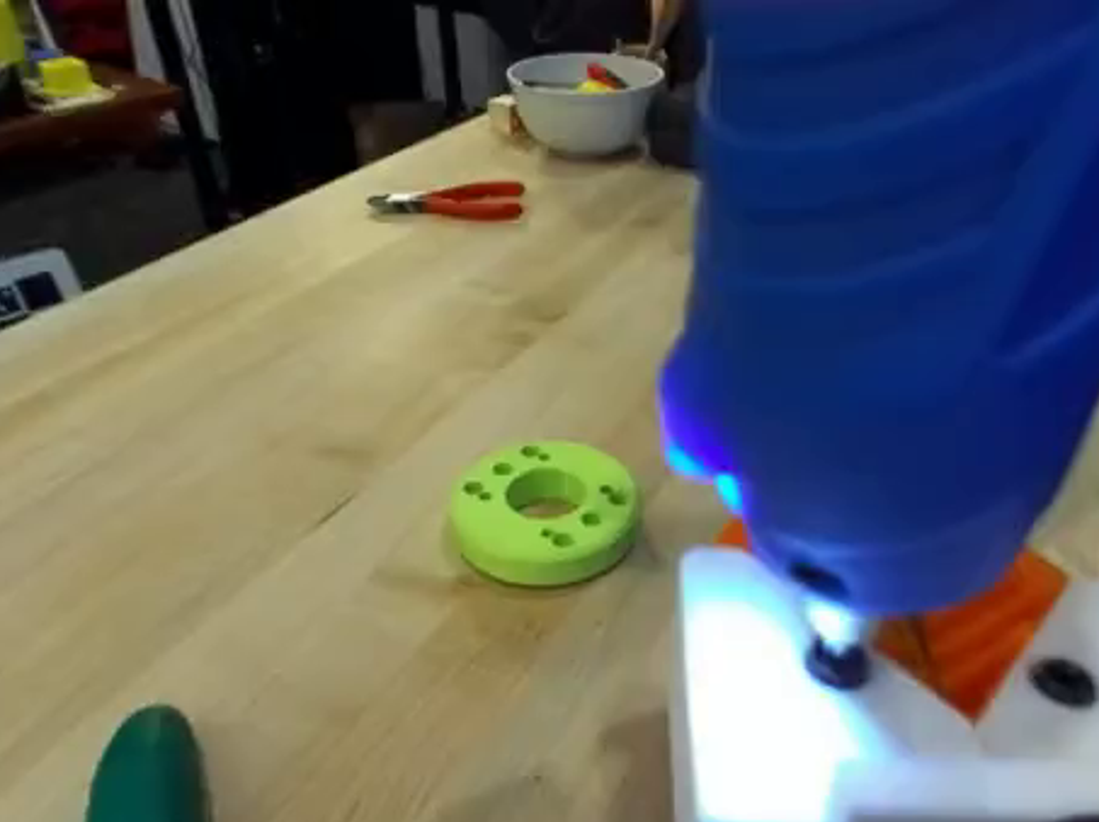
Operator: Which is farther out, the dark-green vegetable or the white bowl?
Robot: the white bowl
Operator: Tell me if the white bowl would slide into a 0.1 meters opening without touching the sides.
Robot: no
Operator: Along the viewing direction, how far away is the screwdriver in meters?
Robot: 0.090 meters
